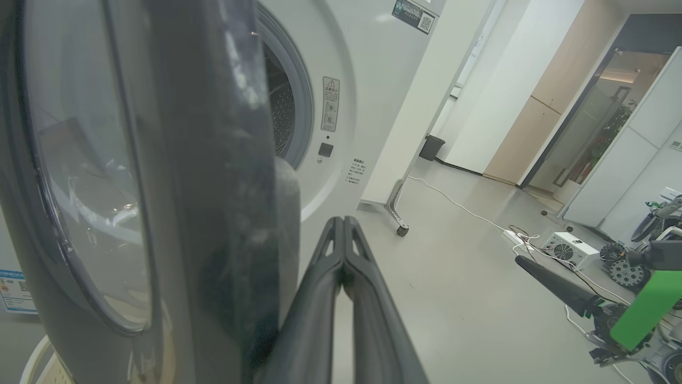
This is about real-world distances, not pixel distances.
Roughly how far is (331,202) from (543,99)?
4.11 metres

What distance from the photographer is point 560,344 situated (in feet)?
3.08

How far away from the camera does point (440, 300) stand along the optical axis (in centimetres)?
95.9

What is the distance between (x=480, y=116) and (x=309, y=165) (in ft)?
11.54

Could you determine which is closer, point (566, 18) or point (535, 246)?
point (535, 246)

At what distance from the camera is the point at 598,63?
3250 mm

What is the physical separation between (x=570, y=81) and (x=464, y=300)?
12.734 feet

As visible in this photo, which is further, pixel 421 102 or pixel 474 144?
pixel 474 144

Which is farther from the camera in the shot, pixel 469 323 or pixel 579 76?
pixel 579 76

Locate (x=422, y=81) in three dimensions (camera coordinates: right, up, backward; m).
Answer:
(0.345, 0.448, -1.108)

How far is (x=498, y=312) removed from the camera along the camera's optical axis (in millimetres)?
1001

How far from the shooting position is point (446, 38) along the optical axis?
1.05m

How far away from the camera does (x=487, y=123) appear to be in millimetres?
3393

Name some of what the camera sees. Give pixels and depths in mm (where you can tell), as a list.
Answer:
- black bin (431,146)
- white fan box (567,248): 1777 mm

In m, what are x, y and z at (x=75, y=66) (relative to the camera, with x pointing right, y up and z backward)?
(-0.285, 0.130, -0.265)

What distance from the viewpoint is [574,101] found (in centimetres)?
343.6

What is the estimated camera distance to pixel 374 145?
0.45 metres

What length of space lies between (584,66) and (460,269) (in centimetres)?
384.9
